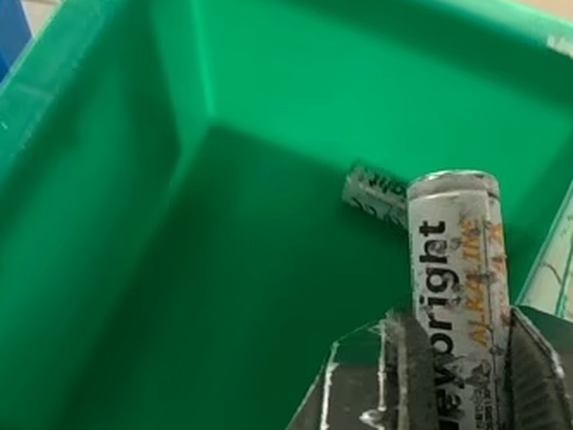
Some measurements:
Which object lies further away from the lens, pixel x=325, y=396 or pixel x=154, y=303? Answer in JSON.
Answer: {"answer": "pixel x=154, y=303"}
Is it pixel x=316, y=246 or pixel x=49, y=227 that's closer to the camera? Answer in JSON.
Answer: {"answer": "pixel x=49, y=227"}
Could you estimate how far pixel x=566, y=401 is from the camera? Give it in centimeters. Roughly is fine. Answer in JSON.
Answer: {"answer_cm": 6}
Less than 30cm from the camera: is that where pixel x=277, y=175 is? Answer in JSON.
Answer: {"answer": true}
From where this photo was taken, how far away is pixel x=494, y=356? Give it in centimeters. Roughly is fine. Answer in JSON.
Answer: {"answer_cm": 8}
